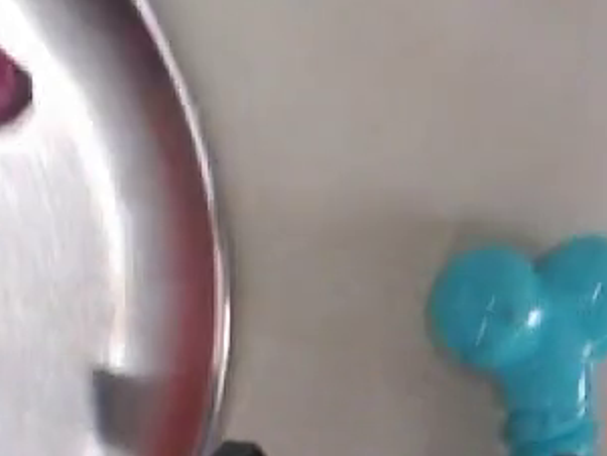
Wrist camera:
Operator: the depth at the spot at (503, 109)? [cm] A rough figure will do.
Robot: around 28 centimetres
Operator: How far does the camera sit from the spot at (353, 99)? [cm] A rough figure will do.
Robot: around 27 centimetres
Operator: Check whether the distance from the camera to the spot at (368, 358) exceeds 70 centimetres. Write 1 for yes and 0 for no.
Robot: 0
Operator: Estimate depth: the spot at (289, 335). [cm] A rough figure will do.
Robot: around 27 centimetres
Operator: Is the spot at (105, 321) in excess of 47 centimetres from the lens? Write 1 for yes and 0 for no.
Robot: 0
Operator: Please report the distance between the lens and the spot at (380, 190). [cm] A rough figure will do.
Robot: around 28 centimetres
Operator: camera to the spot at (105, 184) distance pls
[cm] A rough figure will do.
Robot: around 26 centimetres
